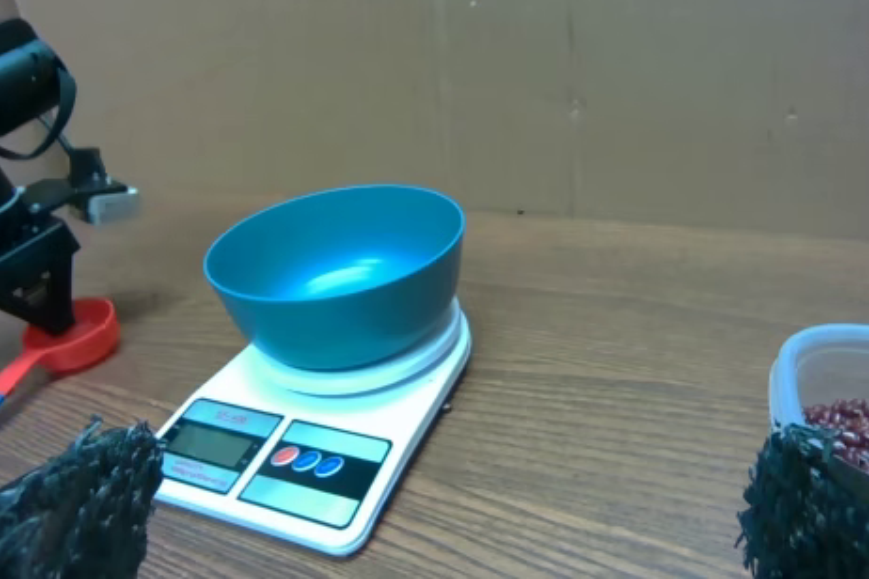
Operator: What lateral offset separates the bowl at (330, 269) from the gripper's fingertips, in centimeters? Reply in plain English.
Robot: The TCP must translate sideways to align with the bowl at (330, 269), by 10.3 centimeters to the left.
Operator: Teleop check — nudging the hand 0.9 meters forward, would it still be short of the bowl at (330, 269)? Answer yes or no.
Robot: No
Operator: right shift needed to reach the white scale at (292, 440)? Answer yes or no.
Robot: No
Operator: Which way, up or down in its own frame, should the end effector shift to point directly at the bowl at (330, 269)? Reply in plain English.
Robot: For pointing at the bowl at (330, 269), the required vertical shift in the end effector's frame is down.
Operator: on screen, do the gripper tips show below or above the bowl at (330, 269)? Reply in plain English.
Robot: The gripper tips appear below the bowl at (330, 269) in the photo.
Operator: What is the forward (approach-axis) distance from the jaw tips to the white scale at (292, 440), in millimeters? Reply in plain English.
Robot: Looking down the gripper's axis, the fingertips are behind the white scale at (292, 440) by 195 millimeters.
